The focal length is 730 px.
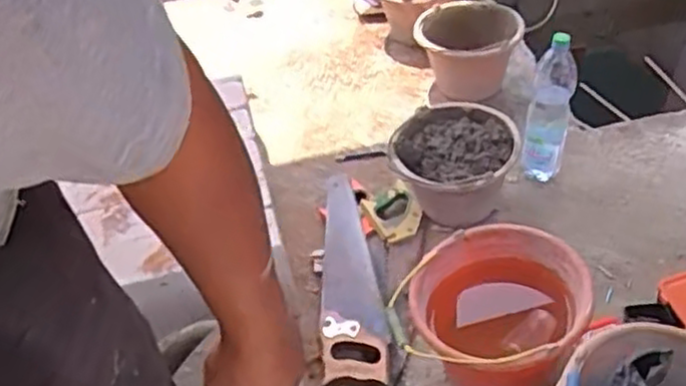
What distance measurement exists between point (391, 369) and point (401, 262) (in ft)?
0.812

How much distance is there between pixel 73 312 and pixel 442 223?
42.32 inches

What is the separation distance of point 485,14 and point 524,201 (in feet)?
1.622

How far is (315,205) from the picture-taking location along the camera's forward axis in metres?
1.581

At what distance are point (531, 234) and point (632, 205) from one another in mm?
410

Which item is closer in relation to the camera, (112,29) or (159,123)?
(112,29)

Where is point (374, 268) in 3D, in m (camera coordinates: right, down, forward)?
(0.066, 0.149, 1.433)

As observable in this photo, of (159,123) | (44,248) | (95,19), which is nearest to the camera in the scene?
(95,19)

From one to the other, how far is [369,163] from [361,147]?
0.256 ft

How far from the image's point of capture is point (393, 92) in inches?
73.53

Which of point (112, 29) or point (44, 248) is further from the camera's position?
point (44, 248)

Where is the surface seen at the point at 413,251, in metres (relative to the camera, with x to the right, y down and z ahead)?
(0.145, 0.117, 1.449)

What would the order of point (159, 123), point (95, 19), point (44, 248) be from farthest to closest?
point (44, 248) > point (159, 123) > point (95, 19)

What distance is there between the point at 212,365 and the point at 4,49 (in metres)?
0.414

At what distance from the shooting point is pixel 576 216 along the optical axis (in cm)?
152.2

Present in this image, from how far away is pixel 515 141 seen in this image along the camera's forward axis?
143.7 centimetres

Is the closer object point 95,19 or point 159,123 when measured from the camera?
point 95,19

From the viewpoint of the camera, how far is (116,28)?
1.008 feet

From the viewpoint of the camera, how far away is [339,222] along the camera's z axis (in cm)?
153.0

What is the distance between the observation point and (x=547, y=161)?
1557 millimetres

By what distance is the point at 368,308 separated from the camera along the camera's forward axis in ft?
4.444

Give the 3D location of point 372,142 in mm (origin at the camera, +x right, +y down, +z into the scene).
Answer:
(76, -116, 1738)

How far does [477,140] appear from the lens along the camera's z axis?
147.2 centimetres
